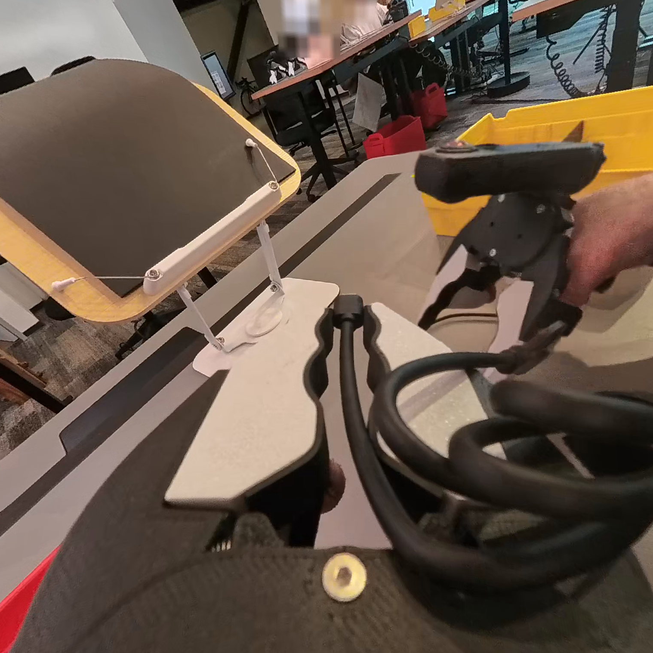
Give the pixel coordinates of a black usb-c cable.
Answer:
(347, 371)

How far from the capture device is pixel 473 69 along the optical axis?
12.322 feet

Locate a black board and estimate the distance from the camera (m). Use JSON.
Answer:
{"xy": [104, 165], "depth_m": 0.434}

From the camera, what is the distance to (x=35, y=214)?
388 millimetres

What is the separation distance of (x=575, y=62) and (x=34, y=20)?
5.016 m

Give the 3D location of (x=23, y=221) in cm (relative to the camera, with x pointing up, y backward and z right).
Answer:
(10.9, -38.7, -31.4)

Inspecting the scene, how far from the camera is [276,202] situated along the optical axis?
476 millimetres

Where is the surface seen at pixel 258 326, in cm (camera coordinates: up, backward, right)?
(-0.1, -54.4, -10.2)

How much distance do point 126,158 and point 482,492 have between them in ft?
1.724

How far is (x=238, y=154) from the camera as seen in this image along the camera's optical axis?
485 millimetres

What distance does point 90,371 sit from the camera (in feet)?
7.651

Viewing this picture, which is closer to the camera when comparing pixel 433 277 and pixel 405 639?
pixel 405 639

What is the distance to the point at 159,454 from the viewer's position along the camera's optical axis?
73mm

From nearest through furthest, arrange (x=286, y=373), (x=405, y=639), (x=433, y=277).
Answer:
(x=405, y=639) < (x=286, y=373) < (x=433, y=277)

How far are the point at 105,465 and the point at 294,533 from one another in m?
0.317

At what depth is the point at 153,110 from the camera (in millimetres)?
486

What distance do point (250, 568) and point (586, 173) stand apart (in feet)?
0.929

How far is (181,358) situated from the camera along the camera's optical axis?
0.593 m

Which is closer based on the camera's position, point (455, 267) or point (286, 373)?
point (286, 373)
